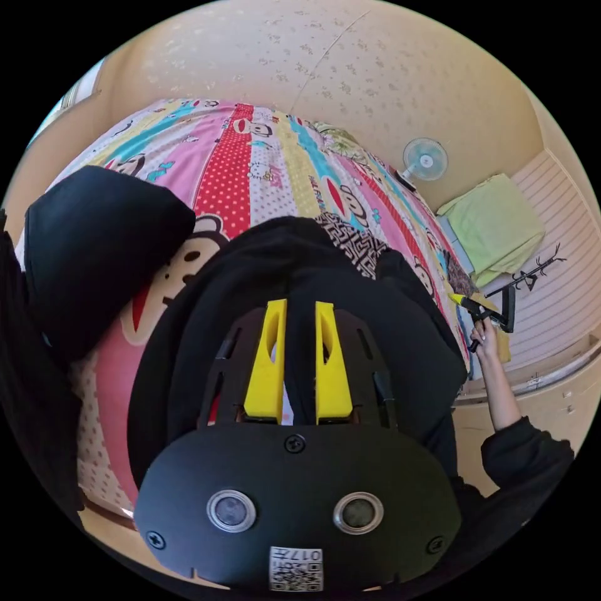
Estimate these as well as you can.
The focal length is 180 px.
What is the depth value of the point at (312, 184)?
44.0 centimeters
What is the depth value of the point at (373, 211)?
55.8 centimeters
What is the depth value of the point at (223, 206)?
27.5 centimeters
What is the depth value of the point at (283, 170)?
40.8 centimeters
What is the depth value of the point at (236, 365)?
7.7 centimeters
